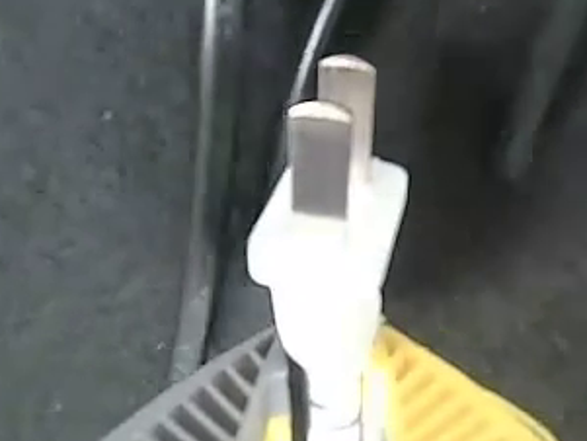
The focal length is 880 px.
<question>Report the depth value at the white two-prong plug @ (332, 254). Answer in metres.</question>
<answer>Roughly 0.102 metres</answer>
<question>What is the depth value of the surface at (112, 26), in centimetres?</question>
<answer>Roughly 11.4 centimetres</answer>
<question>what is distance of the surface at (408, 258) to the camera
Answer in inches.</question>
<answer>Roughly 4.8 inches</answer>
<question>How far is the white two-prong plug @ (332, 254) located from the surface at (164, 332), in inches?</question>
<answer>Roughly 1.5 inches</answer>
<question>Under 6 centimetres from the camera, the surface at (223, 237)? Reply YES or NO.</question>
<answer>NO</answer>
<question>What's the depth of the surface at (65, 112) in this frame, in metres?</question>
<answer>Roughly 0.119 metres</answer>
